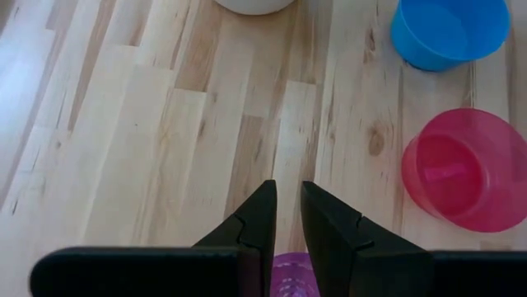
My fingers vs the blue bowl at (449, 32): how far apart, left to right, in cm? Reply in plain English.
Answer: To line the gripper up with the blue bowl at (449, 32), it needs to move 21.7 cm right.
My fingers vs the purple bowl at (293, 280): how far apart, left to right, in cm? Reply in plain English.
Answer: To line the gripper up with the purple bowl at (293, 280), it needs to move 1.7 cm right.
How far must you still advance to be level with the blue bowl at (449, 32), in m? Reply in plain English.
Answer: Depth-wise, along the approach, the blue bowl at (449, 32) lies in front of the fingers by 0.263 m.
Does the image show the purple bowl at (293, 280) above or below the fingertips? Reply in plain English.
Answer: The purple bowl at (293, 280) appears below the fingertips in the image.
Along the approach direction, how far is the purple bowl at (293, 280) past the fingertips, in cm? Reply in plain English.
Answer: The along-axis distance from the fingertips to the purple bowl at (293, 280) works out to 10.5 cm.
